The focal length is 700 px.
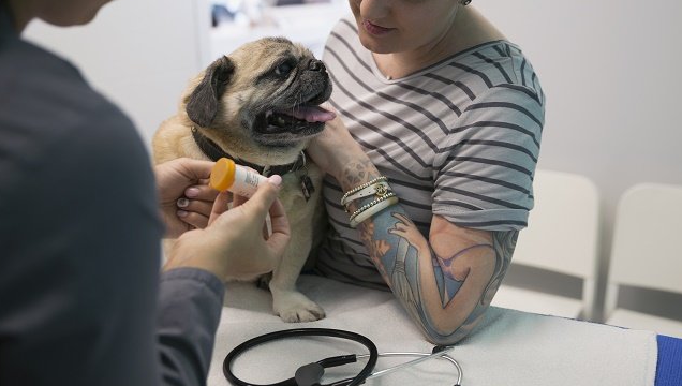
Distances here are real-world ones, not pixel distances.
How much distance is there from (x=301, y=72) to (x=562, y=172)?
1.40m

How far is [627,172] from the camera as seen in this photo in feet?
7.73

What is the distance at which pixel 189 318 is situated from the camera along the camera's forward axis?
2.00ft

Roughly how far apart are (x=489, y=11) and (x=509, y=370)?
170 cm

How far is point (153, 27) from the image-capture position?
257 centimetres

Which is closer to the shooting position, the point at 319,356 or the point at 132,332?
the point at 132,332

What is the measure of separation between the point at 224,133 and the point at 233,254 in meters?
0.66

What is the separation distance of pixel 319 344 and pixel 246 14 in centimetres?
319

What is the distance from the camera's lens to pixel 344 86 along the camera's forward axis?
4.37ft

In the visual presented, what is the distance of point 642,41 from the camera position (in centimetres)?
224

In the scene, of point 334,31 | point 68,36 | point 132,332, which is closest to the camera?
point 132,332

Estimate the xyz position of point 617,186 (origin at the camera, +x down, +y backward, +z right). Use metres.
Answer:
(-0.02, -2.38, 0.94)

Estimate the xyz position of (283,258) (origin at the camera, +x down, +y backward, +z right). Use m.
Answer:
(0.12, -1.29, -0.11)

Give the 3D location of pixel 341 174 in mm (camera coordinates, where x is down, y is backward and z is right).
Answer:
(-32, -1185, 1)

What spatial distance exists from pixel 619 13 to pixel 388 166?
1.43m

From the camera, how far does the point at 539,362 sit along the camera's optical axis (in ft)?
3.43

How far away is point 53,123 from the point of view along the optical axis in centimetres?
40

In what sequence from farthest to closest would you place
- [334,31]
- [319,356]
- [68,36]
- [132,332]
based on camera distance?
1. [68,36]
2. [334,31]
3. [319,356]
4. [132,332]

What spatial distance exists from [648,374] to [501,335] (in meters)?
0.22

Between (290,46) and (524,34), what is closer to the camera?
(290,46)

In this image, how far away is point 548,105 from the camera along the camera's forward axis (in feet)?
7.93

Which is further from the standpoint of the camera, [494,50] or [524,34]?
[524,34]

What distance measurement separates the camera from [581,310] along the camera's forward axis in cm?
227
